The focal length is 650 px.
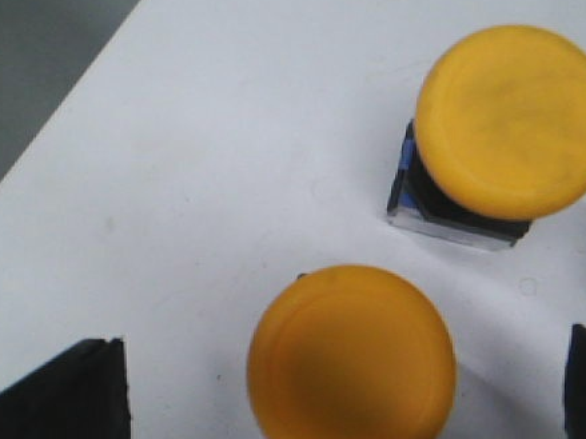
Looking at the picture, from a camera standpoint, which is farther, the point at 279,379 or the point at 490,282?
the point at 490,282

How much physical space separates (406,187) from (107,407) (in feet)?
0.326

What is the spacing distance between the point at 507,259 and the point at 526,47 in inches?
3.28

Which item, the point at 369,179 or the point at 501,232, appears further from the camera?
the point at 369,179

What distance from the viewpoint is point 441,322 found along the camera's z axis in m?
0.118

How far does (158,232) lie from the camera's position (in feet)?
0.657

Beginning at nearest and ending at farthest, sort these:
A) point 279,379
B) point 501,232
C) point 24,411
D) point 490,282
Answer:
point 24,411 → point 279,379 → point 501,232 → point 490,282

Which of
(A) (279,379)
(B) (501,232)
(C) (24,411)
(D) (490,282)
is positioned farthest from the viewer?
(D) (490,282)

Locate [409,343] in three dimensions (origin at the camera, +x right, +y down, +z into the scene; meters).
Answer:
(0.021, 0.022, 0.115)

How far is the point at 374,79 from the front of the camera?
20.3 cm

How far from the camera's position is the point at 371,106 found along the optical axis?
20.1cm

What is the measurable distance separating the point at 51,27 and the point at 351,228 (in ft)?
3.236

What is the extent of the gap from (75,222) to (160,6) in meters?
0.073

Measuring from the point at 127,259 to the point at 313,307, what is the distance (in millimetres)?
97

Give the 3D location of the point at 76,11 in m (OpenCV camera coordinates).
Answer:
(-0.331, -0.321, 1.052)

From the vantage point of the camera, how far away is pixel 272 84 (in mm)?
205

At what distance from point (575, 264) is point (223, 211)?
106 mm

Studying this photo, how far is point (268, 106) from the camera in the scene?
0.669 feet

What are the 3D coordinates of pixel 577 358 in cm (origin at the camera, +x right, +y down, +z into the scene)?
(4.5, 2.2, 10.1)

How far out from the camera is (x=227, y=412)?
190 mm

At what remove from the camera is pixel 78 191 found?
20.4 centimetres

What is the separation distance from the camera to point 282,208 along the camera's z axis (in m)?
0.198
